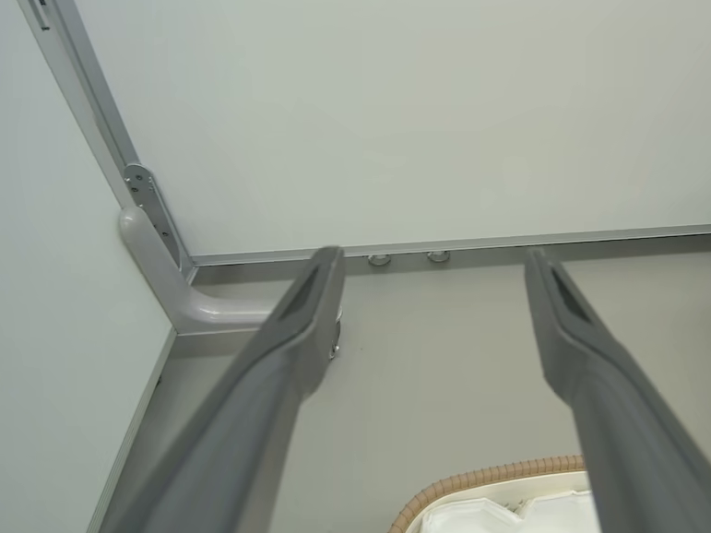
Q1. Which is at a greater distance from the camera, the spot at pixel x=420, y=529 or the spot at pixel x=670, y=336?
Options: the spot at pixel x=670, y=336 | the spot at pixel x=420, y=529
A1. the spot at pixel x=670, y=336

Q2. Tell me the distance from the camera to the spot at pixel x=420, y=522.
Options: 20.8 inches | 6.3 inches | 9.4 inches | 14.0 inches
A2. 14.0 inches

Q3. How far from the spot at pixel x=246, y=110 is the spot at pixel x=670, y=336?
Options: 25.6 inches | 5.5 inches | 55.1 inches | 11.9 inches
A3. 25.6 inches

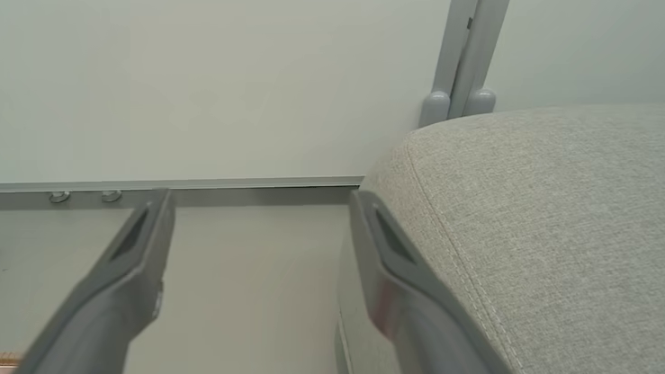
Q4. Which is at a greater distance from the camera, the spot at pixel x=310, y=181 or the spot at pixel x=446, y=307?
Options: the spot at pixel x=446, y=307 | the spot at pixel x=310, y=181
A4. the spot at pixel x=310, y=181

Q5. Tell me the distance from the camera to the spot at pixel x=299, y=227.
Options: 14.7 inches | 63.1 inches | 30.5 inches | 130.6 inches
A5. 30.5 inches

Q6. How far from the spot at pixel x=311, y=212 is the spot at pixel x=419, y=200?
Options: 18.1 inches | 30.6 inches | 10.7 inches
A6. 18.1 inches

